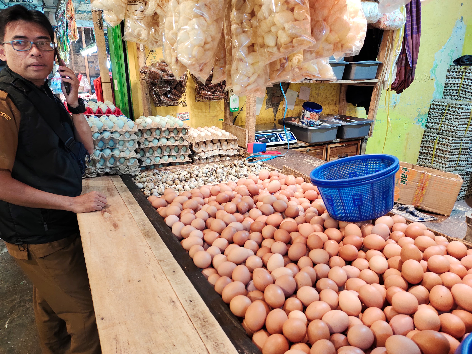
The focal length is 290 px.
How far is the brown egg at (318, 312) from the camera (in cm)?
104.5
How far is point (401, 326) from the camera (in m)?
0.99
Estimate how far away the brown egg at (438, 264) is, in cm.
120.7
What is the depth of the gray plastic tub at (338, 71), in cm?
357.6
